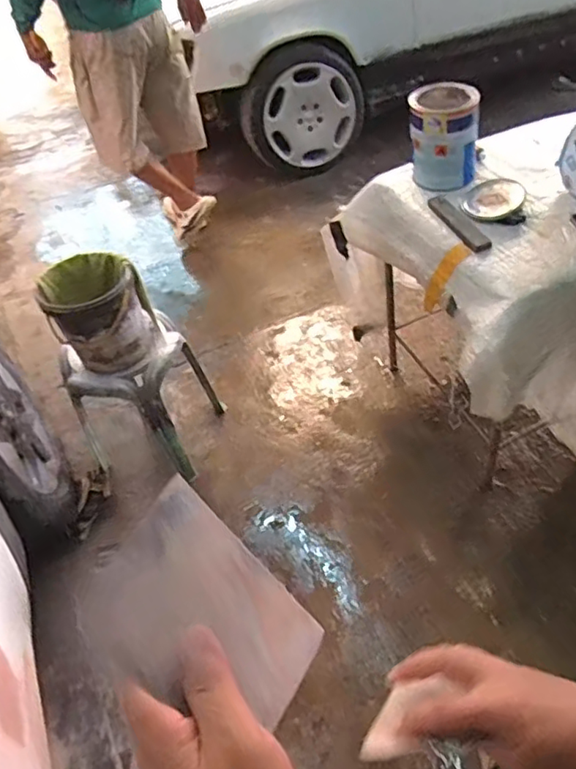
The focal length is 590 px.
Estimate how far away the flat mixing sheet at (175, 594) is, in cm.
32.4
